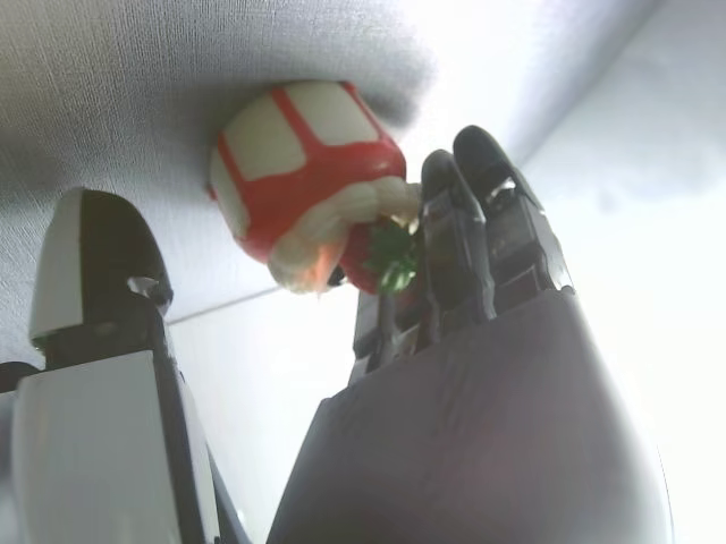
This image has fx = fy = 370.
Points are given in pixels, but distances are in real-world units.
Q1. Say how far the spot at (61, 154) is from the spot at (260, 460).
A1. Around 0.150 metres.

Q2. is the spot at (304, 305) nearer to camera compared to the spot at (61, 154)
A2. Nope.

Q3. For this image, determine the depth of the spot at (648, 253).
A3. Around 0.223 metres.

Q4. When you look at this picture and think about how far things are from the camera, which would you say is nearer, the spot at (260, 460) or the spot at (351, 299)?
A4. The spot at (260, 460).

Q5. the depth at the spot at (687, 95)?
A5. Around 0.186 metres.

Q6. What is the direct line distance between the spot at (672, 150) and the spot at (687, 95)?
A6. Around 0.027 metres.

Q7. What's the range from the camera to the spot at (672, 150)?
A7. Around 0.196 metres.

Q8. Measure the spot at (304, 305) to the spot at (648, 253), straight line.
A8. Around 0.212 metres.

